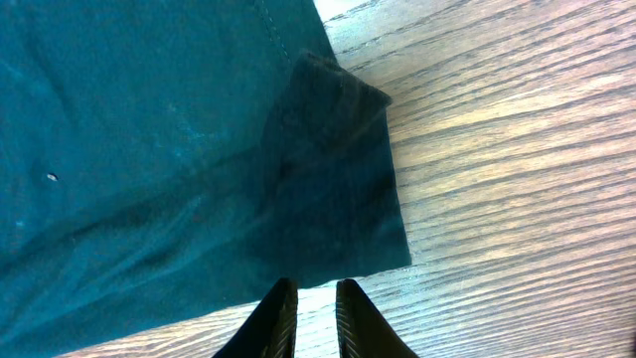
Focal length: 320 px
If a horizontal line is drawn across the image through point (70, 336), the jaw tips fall above it.
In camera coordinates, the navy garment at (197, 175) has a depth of 14.2 cm.
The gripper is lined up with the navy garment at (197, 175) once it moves 5.2 cm left and 1.3 cm up.
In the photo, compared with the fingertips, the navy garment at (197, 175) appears higher.
